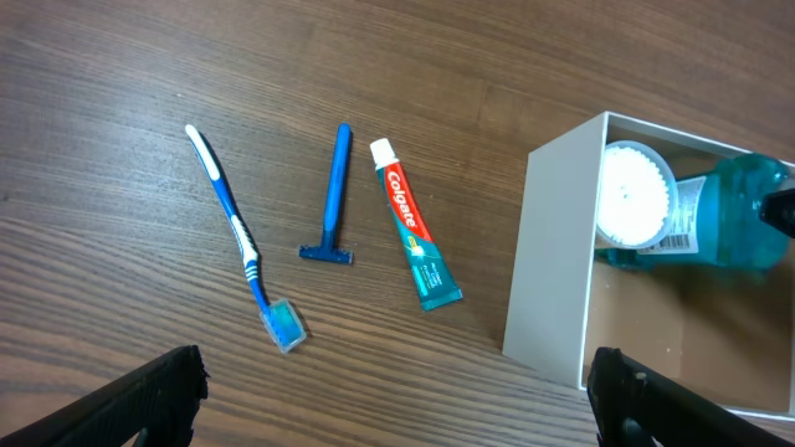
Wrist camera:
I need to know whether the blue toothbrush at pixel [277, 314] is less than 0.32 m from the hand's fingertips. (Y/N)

Y

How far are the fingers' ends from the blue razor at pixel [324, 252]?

approx. 0.229 m

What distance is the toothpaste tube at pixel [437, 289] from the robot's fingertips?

approx. 0.237 m

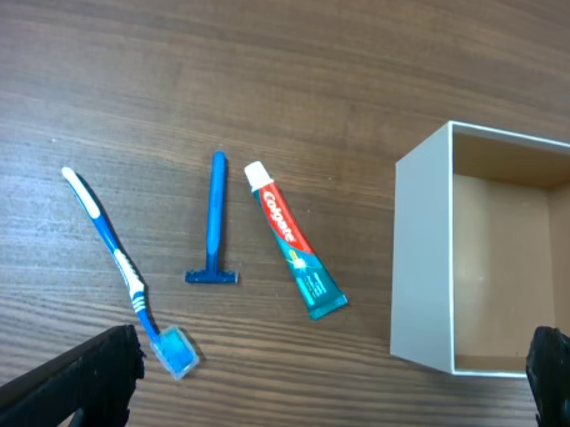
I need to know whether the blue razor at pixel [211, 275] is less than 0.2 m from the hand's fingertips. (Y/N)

N

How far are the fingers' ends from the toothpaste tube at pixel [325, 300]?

approx. 0.258 m

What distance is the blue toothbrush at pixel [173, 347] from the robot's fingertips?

approx. 0.259 m

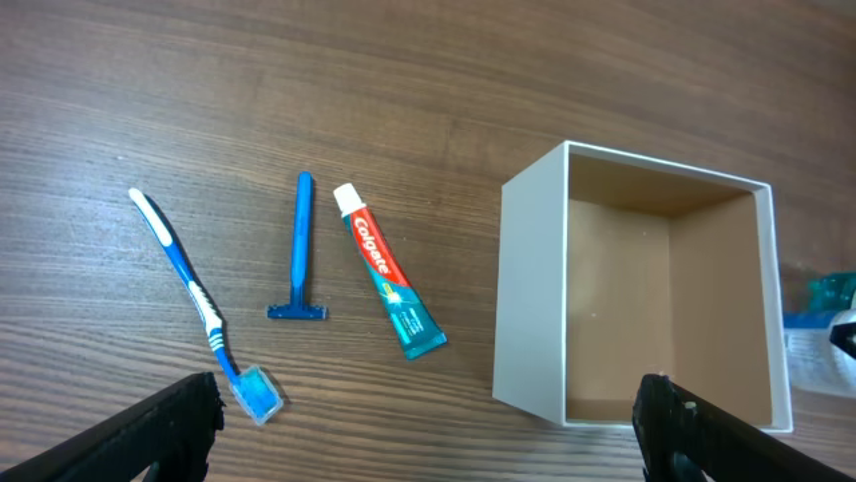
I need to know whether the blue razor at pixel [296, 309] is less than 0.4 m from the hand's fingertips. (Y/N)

Y

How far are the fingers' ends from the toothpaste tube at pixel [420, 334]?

approx. 0.245 m

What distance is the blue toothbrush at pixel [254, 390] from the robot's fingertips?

approx. 0.248 m

